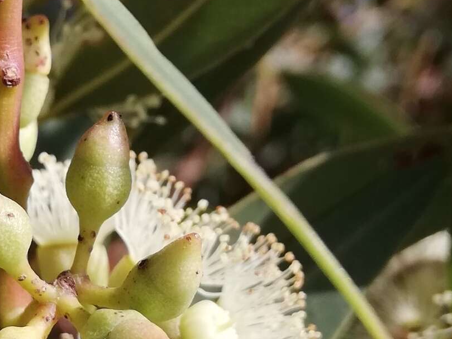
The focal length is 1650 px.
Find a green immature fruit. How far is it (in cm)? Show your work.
Location: (100, 172)
Endpoints: (86, 234), (112, 113)
Size in the image = √((112 − 86)² + (234 − 113)²) = 124 px
True size ≈ 1.2 cm
Distance = focal length × true size ÷ size in the image = 1650 × 1.2 ÷ 124 = 16.0 cm
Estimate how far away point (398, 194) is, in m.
0.207
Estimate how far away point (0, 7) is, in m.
0.153
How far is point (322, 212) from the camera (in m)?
0.205
